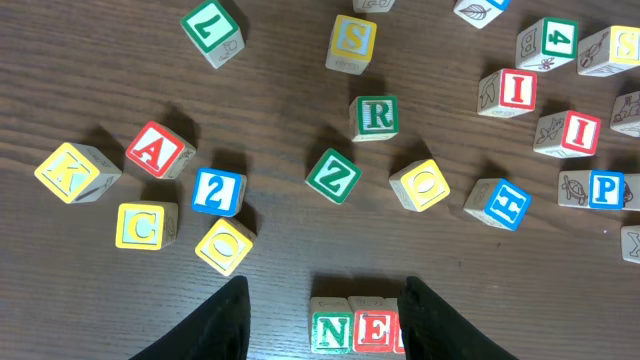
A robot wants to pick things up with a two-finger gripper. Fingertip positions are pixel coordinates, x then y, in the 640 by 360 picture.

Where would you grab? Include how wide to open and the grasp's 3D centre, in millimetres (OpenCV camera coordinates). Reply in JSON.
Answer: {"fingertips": [[302, 157], [358, 195]], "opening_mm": 53, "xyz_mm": [6, -3, 253]}

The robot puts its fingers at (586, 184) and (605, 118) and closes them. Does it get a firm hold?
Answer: No

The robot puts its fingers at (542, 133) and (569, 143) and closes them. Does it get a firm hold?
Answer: No

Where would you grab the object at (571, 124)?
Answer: [[539, 168], [557, 101]]

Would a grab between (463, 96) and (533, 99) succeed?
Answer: Yes

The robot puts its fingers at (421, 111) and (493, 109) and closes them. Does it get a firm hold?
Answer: No

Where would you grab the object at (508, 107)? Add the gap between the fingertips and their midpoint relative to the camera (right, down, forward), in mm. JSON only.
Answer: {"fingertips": [[498, 142], [499, 54]], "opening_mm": 74, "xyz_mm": [147, -68, 269]}

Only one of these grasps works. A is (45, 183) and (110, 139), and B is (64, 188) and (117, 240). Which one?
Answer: A

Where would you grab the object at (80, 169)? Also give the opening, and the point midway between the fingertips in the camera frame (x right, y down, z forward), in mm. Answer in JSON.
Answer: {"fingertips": [[53, 146], [124, 201]], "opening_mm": 63, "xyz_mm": [-169, -4, 234]}

